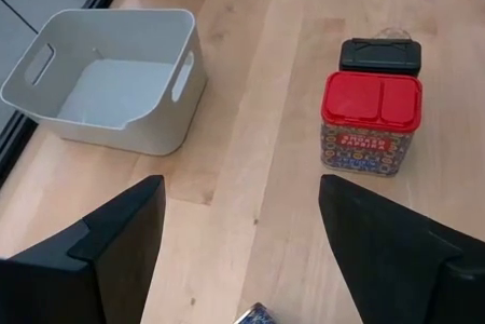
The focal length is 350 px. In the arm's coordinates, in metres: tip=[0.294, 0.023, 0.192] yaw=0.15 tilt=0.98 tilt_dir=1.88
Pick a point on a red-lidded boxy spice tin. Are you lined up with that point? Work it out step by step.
Red-lidded boxy spice tin: at (373, 102)
Going straight down, the gripper lands at: (279, 302)
Offset right in the picture ≈ 0.084 m
Offset up in the picture ≈ 0.113 m
Picture right, in the arm's axes = (cos(yaw), sin(yaw)) = (cos(0.15), sin(0.15)) = (0.989, 0.149)
Picture up, in the arm's axes = (-sin(yaw), cos(yaw)) = (-0.149, 0.989)
Move = offset right × picture right + offset up × picture up = 0.084 × (0.989, 0.149) + 0.113 × (-0.149, 0.989) = (0.066, 0.124) m
Goal = tip + move = (0.294, 0.023) + (0.066, 0.124) = (0.360, 0.147) m
Length of the move = √(0.066² + 0.124²) = 0.140 m
Lined up (within 0.02 m)? 0.140 ≥ 0.02, so no
